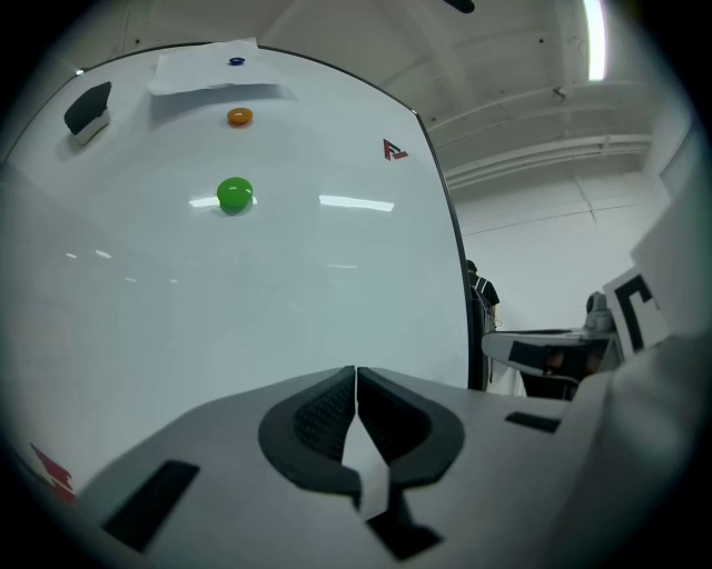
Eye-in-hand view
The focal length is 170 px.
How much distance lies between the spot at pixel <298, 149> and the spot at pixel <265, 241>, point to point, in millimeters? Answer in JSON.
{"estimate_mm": 121}

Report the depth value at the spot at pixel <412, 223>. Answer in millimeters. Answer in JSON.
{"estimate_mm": 222}

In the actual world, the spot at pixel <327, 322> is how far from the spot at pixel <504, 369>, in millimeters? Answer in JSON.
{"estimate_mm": 2879}

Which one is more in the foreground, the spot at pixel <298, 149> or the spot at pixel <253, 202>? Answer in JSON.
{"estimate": "spot at pixel <253, 202>"}

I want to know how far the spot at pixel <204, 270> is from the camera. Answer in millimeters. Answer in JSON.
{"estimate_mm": 99}

